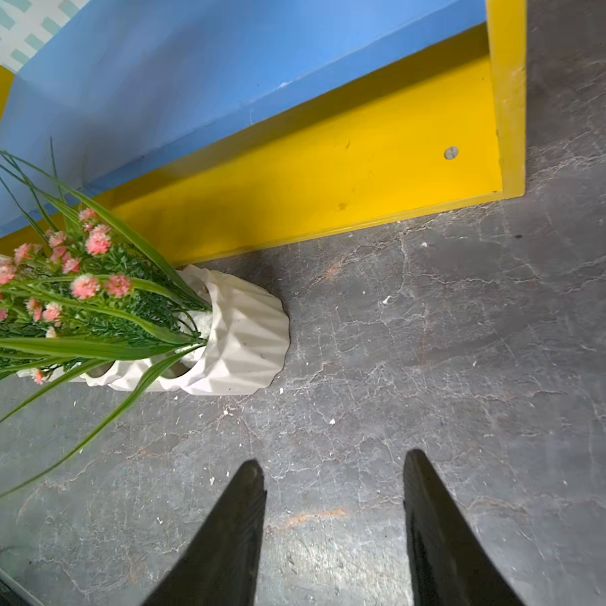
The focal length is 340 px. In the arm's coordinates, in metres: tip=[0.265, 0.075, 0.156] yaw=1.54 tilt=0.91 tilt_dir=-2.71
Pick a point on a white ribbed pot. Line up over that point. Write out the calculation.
White ribbed pot: at (248, 342)
Spot straight below the gripper: (439, 448)
Gap right in the image ~ -0.119 m
Gap up in the image ~ 0.064 m
Image right, in the arm's axes = (cos(yaw), sin(yaw)) = (cos(1.54), sin(1.54)) = (0.031, 1.000)
Image up, in the arm's axes = (-sin(yaw), cos(yaw)) = (-1.000, 0.031)
Move = gap right * image right + gap up * image up = -0.119 * (0.031, 1.000) + 0.064 * (-1.000, 0.031) = (-0.068, -0.117) m
New position = tip + move = (0.265, 0.075) + (-0.068, -0.117) = (0.197, -0.042) m
Length of the move = sqrt((-0.068)**2 + (-0.117)**2) = 0.135 m
Lined up to begin with (within 0.02 m)? 0.135 >= 0.02, so no
